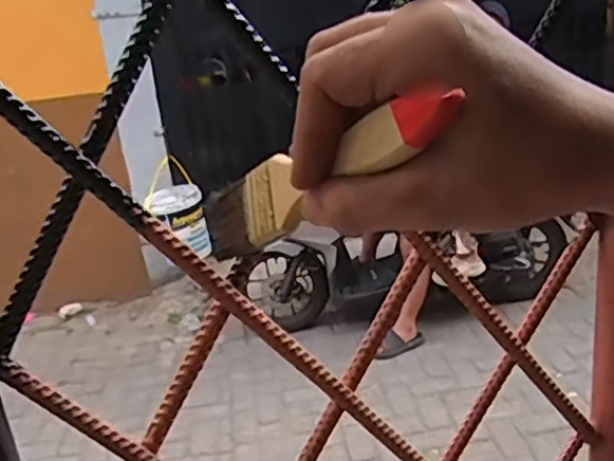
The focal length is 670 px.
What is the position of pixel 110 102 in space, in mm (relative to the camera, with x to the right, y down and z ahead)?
(-93, -61, 318)

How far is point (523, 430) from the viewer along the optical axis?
236.7 cm

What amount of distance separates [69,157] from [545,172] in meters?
0.210

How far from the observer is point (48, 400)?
0.336 meters

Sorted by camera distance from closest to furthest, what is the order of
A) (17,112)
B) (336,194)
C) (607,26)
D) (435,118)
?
1. (435,118)
2. (336,194)
3. (17,112)
4. (607,26)

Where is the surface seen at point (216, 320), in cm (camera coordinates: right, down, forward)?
(-4.9, 4.8, 36.0)

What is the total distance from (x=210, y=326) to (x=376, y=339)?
0.097m

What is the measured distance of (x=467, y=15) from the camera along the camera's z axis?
0.713 feet

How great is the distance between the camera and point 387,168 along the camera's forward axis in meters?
0.227

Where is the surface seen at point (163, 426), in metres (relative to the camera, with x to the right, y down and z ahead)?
(-0.079, 0.108, 0.369)

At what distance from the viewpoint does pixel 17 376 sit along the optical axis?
329mm

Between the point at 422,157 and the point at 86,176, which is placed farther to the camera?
the point at 86,176

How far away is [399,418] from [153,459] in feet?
7.666

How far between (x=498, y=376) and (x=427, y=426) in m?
2.206

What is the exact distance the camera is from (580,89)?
22.1 cm

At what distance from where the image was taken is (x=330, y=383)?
0.385 m

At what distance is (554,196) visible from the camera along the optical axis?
21.7 centimetres

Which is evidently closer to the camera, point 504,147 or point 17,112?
point 504,147

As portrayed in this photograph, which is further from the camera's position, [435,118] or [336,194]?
[336,194]

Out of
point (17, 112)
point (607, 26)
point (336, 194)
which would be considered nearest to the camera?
point (336, 194)

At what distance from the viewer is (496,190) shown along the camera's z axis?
0.216m

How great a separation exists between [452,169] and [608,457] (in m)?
0.348

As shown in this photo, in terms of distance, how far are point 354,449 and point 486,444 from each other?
1.507ft
